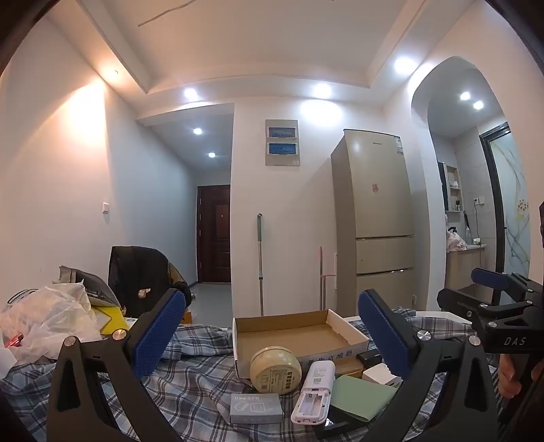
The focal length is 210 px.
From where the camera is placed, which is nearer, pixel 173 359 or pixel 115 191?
pixel 173 359

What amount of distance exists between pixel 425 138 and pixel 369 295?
2169 mm

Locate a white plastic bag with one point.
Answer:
(48, 323)

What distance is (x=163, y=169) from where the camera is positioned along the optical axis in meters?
2.847

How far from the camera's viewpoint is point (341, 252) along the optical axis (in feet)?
5.446

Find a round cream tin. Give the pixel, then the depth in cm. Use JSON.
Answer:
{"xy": [275, 371], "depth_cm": 22.9}

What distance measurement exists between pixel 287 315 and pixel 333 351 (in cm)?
19.0

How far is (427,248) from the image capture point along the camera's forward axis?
4.687 feet

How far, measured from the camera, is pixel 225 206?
14.622 ft

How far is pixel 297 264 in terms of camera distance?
1.794 meters

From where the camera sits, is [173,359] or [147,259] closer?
[173,359]

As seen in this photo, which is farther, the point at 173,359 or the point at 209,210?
the point at 209,210

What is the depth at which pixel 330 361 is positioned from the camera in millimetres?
272

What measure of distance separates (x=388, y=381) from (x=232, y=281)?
1679mm

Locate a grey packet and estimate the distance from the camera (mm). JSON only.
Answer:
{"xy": [256, 408], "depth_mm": 184}

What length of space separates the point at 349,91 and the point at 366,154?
38.92 inches

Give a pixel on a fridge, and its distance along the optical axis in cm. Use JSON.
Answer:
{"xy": [377, 218], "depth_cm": 134.3}

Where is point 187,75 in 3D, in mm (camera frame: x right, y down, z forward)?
(-856, -1565, 1571)

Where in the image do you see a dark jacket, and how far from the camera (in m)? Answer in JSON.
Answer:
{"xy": [143, 279], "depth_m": 1.263}

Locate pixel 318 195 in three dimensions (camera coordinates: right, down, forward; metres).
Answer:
(0.427, -0.310, 1.848)

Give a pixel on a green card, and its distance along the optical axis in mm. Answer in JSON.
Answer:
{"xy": [362, 396], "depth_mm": 180}

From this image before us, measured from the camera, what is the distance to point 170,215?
10.421ft

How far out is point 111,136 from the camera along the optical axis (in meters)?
1.496
